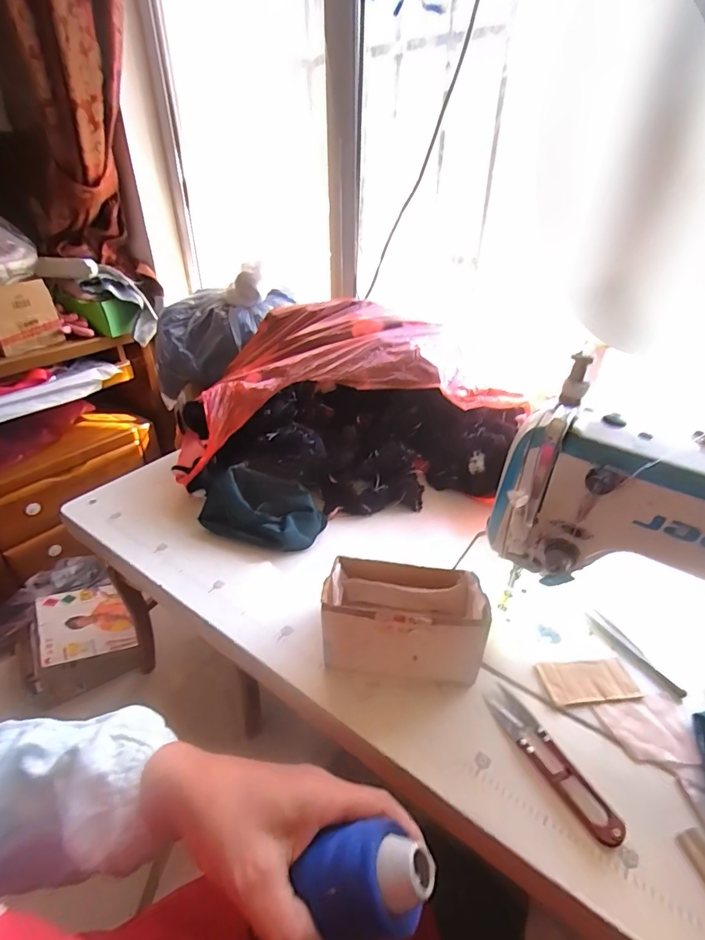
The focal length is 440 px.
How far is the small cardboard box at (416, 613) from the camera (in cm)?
39.7
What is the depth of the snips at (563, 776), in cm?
33.3
